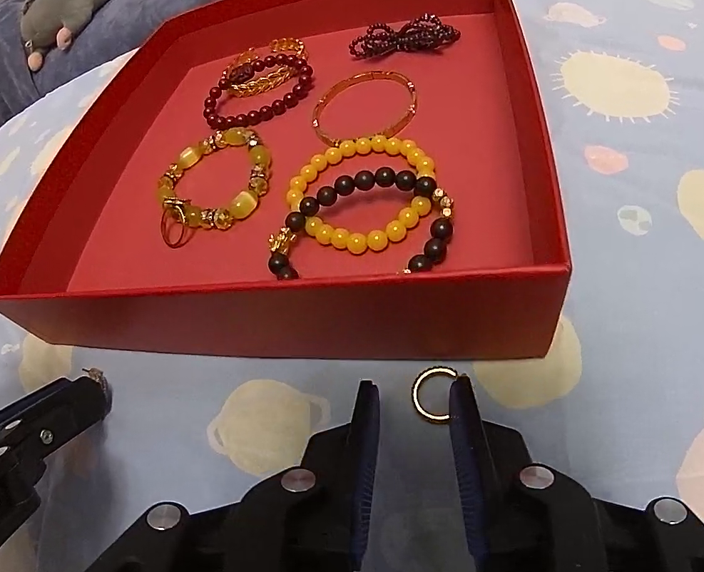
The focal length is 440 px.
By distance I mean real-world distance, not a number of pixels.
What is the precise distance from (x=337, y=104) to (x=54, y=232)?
0.563 feet

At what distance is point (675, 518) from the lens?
55 millimetres

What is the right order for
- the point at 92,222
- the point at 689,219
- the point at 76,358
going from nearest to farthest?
1. the point at 689,219
2. the point at 76,358
3. the point at 92,222

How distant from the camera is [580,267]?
0.137 metres

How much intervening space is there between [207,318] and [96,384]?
7.5 cm

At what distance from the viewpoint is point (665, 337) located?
11.5 cm

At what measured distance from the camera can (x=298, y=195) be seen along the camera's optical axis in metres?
0.185

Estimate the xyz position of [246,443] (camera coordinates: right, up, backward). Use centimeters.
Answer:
(-3.7, -5.2, -14.0)

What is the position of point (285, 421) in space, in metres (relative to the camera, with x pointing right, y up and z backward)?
(-0.022, -0.044, -0.140)

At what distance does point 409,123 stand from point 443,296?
12.8 centimetres

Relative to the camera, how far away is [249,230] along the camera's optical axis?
19.0cm

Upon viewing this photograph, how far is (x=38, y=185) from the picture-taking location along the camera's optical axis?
0.191 meters

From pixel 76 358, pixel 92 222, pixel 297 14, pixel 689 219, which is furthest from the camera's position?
pixel 297 14

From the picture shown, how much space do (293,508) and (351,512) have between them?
1.1 cm

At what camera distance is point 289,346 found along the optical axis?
140 mm

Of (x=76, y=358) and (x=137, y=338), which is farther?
(x=76, y=358)

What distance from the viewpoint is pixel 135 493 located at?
14.1cm

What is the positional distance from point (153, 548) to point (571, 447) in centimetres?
10.9

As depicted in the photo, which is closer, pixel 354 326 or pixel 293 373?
pixel 354 326

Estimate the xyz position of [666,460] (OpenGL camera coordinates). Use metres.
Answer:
(0.089, -0.051, -0.097)

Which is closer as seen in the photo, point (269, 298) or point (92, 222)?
point (269, 298)

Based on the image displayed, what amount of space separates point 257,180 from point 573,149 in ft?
0.460

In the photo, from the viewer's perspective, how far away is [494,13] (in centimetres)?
23.7
